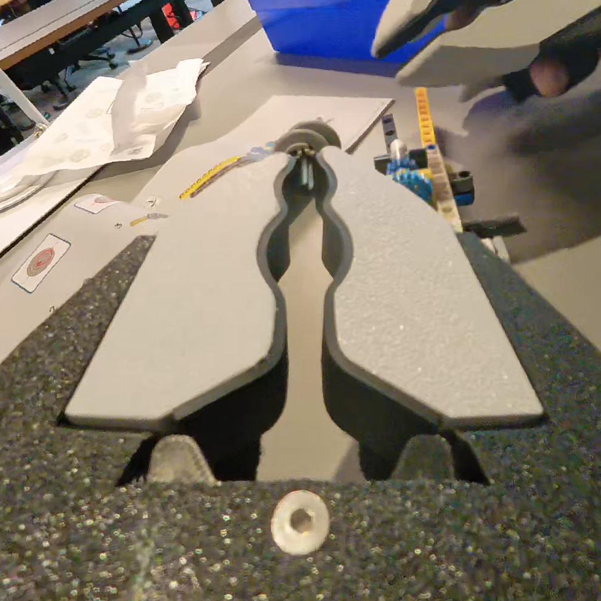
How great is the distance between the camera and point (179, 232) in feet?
0.314

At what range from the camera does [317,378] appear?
0.221 meters

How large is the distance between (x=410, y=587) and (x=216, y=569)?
1.8cm

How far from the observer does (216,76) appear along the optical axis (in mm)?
509

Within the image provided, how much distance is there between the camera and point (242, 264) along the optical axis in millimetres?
89

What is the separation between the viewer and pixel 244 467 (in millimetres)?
206

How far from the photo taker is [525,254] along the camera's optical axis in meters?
0.226

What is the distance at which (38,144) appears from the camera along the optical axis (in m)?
0.449

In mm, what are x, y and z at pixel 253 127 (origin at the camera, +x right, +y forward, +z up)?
(-40, 390, 150)

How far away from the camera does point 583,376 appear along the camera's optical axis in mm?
72

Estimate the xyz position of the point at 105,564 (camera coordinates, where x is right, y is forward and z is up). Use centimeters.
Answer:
(-1.9, 5.4, -2.4)

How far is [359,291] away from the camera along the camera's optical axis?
0.084 m

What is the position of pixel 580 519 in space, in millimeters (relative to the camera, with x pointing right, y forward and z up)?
(31, 60, -23)
